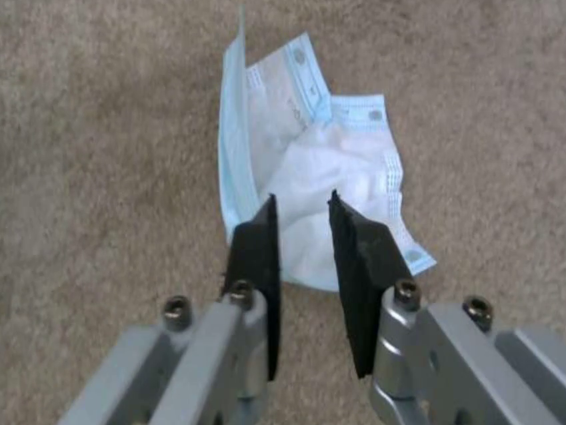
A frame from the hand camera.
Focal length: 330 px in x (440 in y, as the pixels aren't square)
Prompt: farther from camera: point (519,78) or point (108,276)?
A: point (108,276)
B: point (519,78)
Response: B

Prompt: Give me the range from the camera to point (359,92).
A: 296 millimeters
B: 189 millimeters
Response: B

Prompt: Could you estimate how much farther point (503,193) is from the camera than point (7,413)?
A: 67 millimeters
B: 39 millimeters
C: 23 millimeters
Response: B

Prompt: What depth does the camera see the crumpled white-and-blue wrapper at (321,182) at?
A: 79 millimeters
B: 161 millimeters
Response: B

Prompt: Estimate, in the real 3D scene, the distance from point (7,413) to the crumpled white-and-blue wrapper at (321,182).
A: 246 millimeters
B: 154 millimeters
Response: B

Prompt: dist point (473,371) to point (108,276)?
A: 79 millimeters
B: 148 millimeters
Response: B

